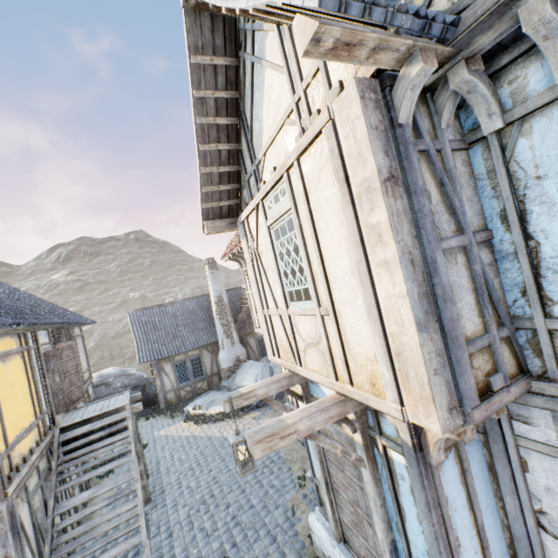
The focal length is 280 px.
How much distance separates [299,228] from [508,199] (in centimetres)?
208

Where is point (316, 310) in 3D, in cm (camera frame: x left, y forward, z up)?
(-49, 358, -41)

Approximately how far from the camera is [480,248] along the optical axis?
2.61 m

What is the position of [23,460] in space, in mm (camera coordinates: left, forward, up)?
(5252, 5727, -3731)

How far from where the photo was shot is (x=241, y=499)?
25.2 ft

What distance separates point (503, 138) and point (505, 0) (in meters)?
0.99

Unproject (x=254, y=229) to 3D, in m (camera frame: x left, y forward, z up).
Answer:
(0.46, 5.16, 0.91)

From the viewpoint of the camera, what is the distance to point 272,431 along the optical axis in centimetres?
298

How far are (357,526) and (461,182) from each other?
16.0 ft

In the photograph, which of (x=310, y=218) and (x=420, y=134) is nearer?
(x=420, y=134)

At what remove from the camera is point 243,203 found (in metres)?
6.02

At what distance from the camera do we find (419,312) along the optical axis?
228 cm

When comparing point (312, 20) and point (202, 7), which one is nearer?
point (312, 20)

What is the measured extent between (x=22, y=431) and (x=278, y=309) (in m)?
6.23

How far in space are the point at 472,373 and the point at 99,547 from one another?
780 centimetres

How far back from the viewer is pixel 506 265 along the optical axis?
2625 millimetres

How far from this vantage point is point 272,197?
4.18 metres

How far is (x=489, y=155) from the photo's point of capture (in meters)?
2.57

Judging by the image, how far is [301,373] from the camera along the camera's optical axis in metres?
4.41

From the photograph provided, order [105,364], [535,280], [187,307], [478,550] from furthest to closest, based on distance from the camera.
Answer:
[105,364], [187,307], [478,550], [535,280]

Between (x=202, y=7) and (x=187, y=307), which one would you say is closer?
(x=202, y=7)

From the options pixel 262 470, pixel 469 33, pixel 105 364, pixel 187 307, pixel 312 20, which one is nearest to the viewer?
pixel 312 20

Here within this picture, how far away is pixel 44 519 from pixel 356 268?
8483 mm
